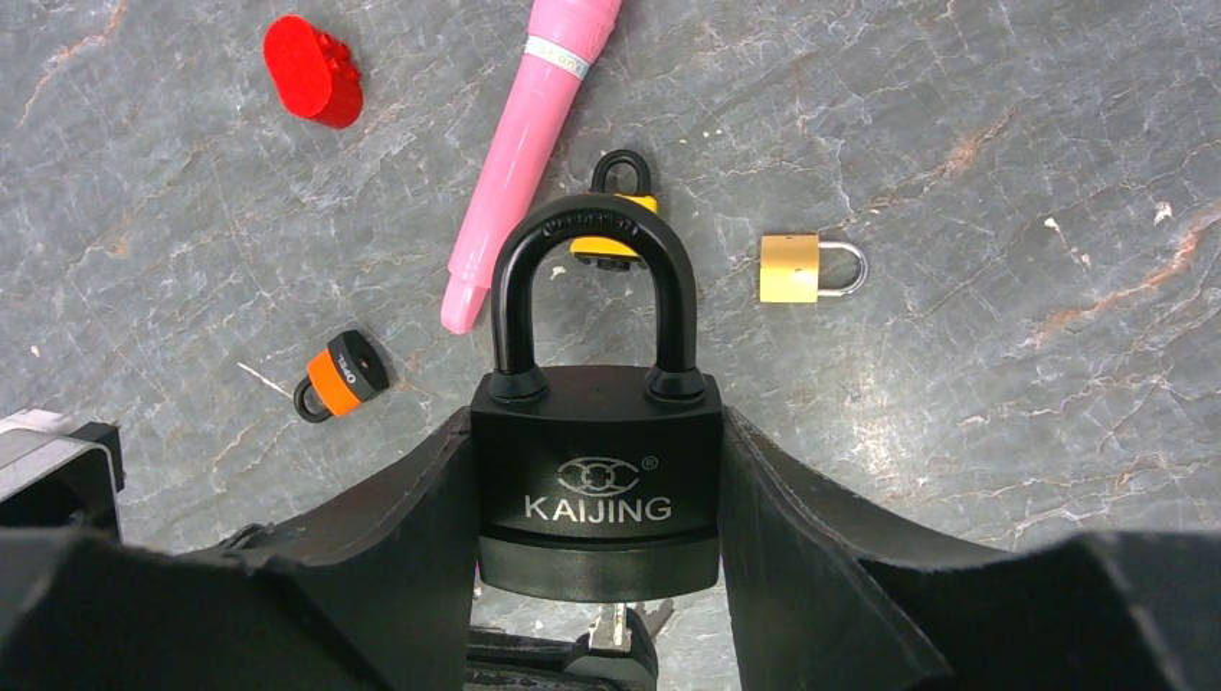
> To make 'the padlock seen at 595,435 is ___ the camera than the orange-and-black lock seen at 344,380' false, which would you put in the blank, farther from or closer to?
farther from
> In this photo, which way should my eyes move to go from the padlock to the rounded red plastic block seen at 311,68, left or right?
left
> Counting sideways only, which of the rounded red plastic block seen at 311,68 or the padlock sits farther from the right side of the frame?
the rounded red plastic block
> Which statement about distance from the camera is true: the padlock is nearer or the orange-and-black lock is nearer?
the padlock is nearer
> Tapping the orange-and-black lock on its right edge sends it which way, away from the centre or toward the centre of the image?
away from the centre
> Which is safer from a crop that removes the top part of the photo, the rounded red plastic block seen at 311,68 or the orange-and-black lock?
the orange-and-black lock
